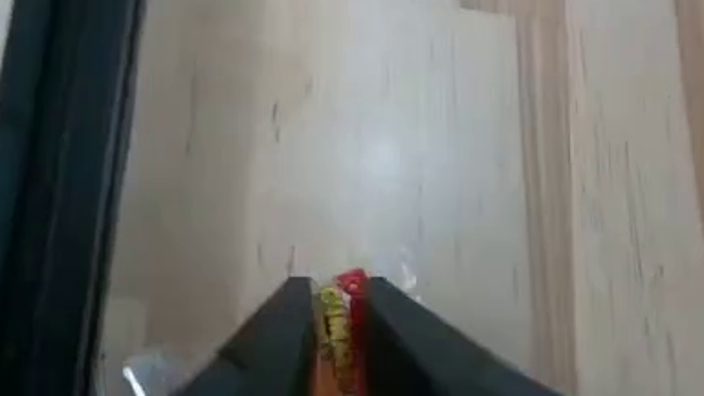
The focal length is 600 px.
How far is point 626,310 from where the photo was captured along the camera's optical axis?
128 mm

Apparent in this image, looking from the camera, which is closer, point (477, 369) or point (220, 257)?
point (477, 369)

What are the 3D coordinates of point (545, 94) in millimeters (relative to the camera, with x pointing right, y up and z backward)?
(42, 23, -135)

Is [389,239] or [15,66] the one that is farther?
[389,239]

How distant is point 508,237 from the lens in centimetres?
12.6

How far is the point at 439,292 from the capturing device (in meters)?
0.12

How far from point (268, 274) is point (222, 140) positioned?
0.03 meters

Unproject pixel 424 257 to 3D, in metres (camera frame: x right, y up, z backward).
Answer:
(0.014, -0.012, -0.121)

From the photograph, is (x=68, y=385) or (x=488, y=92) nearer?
(x=68, y=385)

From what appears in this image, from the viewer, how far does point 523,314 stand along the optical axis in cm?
12.3

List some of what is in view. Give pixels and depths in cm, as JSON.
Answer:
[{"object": "red-and-yellow wrapped candy", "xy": [341, 316], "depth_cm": 10.6}]

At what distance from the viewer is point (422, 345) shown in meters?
0.08

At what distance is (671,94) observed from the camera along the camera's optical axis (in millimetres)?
141

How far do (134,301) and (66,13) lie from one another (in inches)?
2.18

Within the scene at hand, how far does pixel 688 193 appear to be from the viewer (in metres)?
0.14

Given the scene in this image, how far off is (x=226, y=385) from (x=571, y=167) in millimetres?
94

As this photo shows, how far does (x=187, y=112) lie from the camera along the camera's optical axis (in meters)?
0.12
